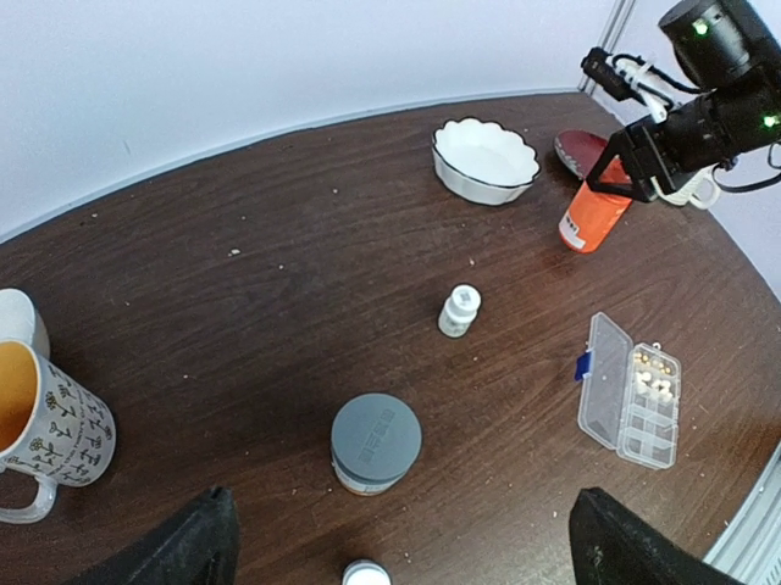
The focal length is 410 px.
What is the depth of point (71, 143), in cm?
37.0
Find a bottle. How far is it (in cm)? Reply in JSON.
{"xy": [459, 311], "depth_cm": 35.0}
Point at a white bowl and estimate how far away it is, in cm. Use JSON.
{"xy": [483, 161], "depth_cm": 52.2}
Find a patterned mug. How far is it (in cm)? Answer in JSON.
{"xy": [57, 432], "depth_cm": 20.3}
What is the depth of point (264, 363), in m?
0.348
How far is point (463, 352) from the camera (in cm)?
38.0
